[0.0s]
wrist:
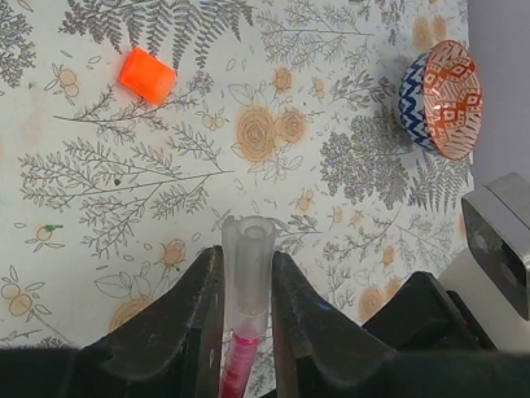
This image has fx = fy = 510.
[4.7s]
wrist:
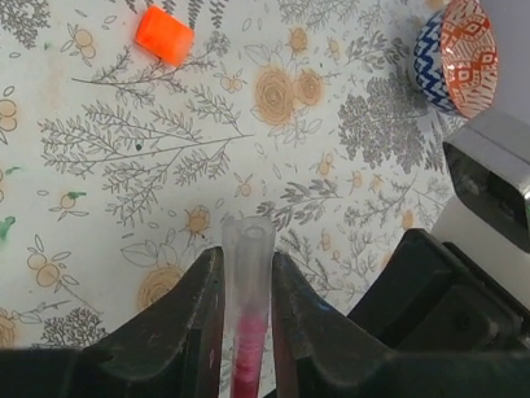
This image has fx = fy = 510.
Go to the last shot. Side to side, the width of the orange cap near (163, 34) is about 0.036 m.
